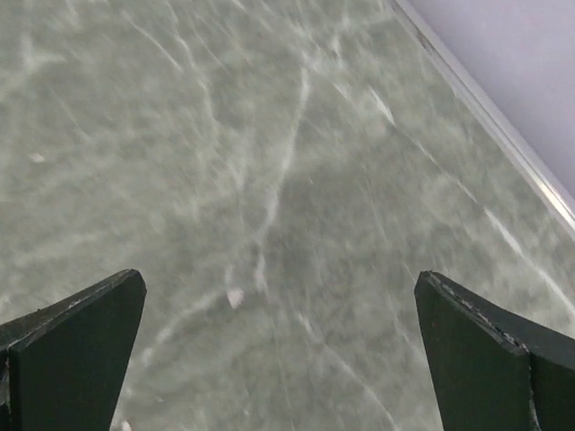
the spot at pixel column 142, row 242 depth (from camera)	242 millimeters
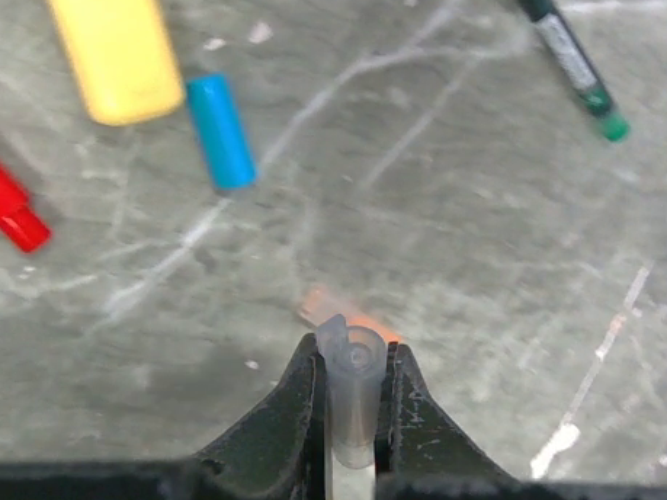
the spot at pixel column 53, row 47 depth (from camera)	166 millimeters
